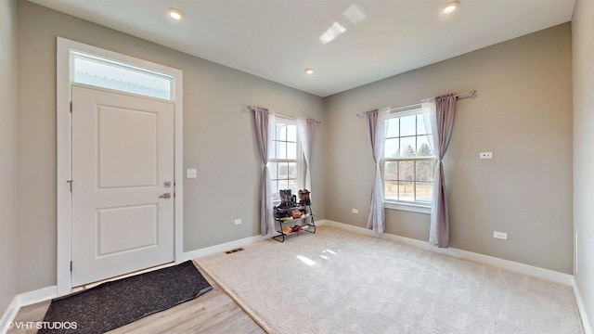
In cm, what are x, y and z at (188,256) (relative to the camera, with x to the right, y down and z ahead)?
(-142, 118, 305)

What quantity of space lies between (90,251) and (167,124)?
157 centimetres

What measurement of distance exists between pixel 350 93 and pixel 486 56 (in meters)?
2.06

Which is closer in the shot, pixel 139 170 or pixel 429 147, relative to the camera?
pixel 139 170

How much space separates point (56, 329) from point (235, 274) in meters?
1.43

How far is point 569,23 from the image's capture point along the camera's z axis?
95.9 inches

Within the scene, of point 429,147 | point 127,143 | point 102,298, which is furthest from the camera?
point 429,147

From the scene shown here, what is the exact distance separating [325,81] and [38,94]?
3.55m

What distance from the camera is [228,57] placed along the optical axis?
3.19m

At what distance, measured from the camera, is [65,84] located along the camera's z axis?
227 centimetres

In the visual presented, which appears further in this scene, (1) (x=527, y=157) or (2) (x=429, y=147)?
(2) (x=429, y=147)

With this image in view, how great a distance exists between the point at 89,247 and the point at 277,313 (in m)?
2.06

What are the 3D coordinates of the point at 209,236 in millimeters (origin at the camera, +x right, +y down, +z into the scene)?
(-1230, 969, 3248)

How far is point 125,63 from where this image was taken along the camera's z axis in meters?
2.62

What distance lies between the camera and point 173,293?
2.25m

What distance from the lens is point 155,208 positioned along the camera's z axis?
2801mm

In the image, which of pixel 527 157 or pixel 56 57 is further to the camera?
pixel 527 157

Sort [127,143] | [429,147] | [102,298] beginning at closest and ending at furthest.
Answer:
[102,298] < [127,143] < [429,147]

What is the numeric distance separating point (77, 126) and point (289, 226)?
128 inches

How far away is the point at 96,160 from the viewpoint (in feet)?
7.97

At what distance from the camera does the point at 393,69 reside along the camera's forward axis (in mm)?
3555

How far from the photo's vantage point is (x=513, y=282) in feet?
8.04

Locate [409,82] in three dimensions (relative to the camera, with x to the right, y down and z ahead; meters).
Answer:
(1.77, -1.33, 3.64)
